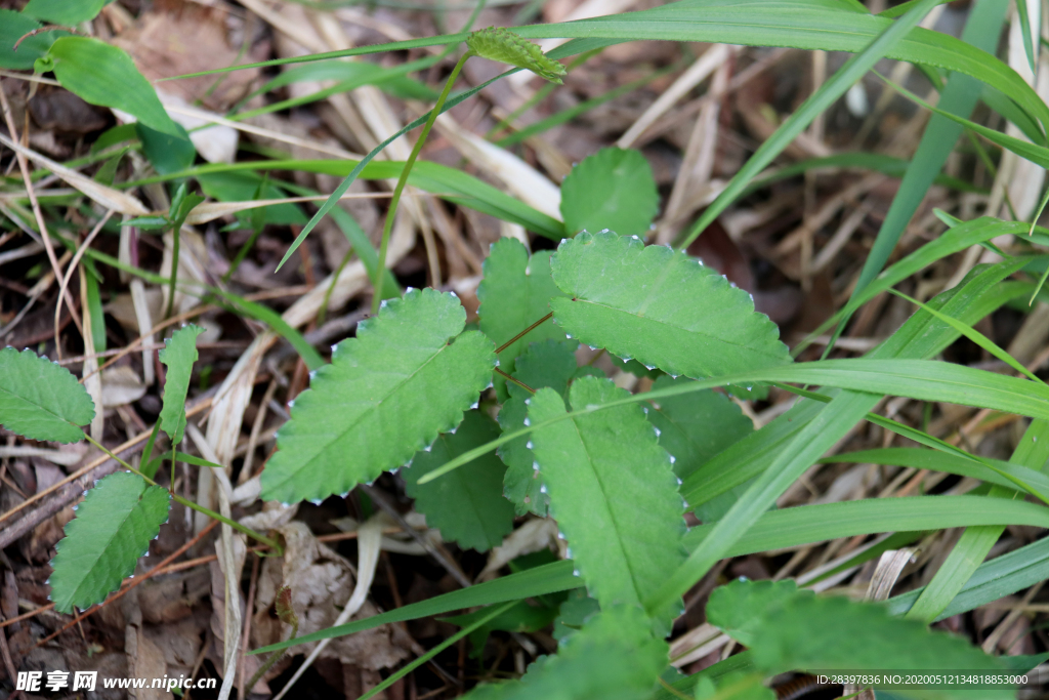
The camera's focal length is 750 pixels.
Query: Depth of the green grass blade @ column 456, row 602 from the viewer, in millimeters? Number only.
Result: 116
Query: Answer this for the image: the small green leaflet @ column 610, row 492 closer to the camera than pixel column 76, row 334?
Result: Yes
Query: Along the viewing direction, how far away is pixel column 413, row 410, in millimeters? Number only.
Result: 103
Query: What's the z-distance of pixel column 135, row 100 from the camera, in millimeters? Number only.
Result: 131
